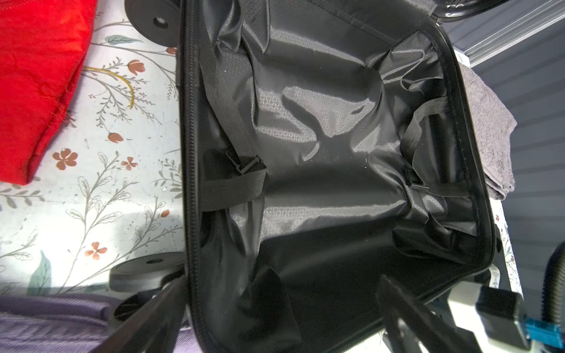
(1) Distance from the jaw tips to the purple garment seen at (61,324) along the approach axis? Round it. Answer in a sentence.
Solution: The along-axis distance from the fingertips to the purple garment works out to 2 centimeters.
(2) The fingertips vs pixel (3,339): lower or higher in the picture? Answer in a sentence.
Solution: In the picture, the fingertips appear higher than pixel (3,339).
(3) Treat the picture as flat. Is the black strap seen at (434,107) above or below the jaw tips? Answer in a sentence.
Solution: The black strap seen at (434,107) appears above the jaw tips in the picture.
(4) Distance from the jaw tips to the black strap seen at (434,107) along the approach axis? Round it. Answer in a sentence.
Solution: The along-axis distance from the fingertips to the black strap seen at (434,107) works out to 26 centimeters.
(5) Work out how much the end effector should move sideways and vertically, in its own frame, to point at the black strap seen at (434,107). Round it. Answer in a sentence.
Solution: The in-plane displacement from the gripper axis to the black strap seen at (434,107) amounts to 24 centimeters to the right and 4 centimeters up.
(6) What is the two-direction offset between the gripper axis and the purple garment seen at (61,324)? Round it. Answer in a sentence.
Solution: To line the gripper up with the purple garment seen at (61,324) in its own frame, it should move 15 centimeters to the left and 6 centimeters down.
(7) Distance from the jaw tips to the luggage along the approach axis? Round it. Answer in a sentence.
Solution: The along-axis distance from the fingertips to the luggage works out to 16 centimeters.
